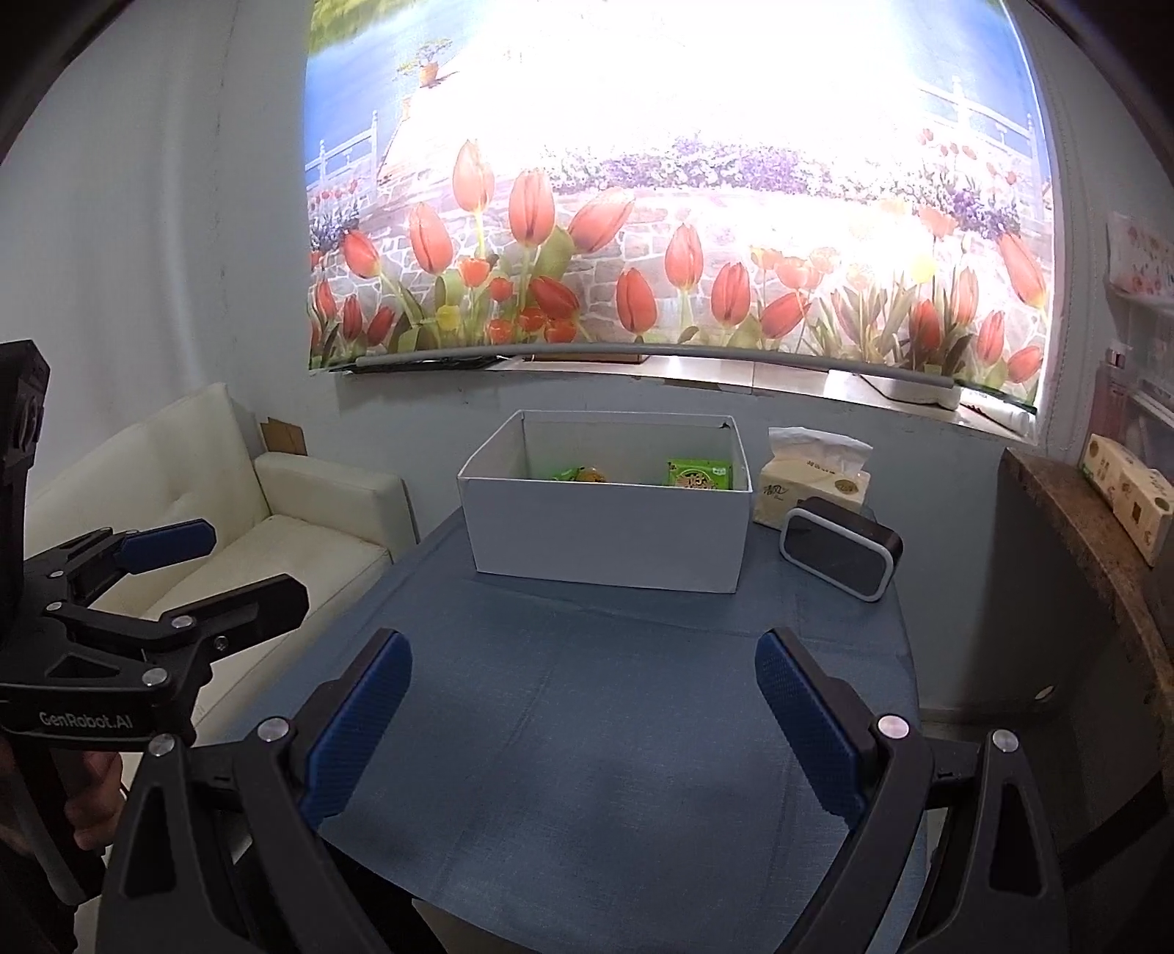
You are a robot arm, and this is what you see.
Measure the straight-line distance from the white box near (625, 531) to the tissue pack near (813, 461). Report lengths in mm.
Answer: 262mm
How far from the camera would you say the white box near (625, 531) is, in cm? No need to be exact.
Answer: 43cm
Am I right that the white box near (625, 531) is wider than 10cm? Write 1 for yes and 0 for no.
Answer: 1
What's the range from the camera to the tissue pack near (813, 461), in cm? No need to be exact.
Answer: 50cm
